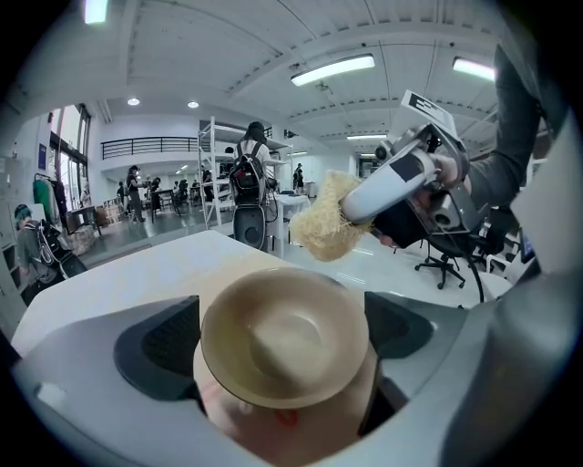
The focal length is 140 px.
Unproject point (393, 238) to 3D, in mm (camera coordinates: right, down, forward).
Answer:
(118, 9, 132)

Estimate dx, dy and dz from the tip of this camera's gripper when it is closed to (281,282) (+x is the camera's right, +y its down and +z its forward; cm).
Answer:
(-1.5, -0.1, 2.2)

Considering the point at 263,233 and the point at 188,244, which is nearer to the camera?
the point at 188,244

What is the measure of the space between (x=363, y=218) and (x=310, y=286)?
8.0cm

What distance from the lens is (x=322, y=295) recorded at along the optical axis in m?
0.117

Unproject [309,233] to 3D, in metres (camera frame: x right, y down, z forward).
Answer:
(0.018, 0.002, 0.113)

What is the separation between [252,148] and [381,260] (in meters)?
2.060

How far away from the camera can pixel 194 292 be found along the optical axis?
0.163 m

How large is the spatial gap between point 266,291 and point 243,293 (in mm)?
22

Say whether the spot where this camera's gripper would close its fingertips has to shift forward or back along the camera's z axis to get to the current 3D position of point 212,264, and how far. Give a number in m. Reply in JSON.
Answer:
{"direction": "forward", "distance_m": 0.123}

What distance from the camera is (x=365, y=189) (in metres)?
0.108

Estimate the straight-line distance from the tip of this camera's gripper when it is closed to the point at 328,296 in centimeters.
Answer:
2.9

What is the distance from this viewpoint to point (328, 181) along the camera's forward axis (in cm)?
11.7

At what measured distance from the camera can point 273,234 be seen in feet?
5.010

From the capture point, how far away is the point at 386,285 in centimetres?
123.6

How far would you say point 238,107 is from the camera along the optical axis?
2.161 metres

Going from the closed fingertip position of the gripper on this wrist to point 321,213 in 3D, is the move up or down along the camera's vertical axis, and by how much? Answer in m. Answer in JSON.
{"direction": "up", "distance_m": 0.067}

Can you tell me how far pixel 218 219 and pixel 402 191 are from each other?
2222mm

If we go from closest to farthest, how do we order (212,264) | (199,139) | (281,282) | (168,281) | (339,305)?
(339,305) < (281,282) < (168,281) < (212,264) < (199,139)

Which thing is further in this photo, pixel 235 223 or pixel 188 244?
pixel 235 223

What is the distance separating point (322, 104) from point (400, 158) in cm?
375.4

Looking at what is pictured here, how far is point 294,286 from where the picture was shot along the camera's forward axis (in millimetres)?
129

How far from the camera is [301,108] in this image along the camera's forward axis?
2.666 meters

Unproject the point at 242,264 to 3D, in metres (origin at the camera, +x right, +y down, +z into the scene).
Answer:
(-0.081, 0.062, 0.239)

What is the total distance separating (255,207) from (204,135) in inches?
69.55

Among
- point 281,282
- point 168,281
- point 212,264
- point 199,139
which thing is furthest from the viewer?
point 199,139
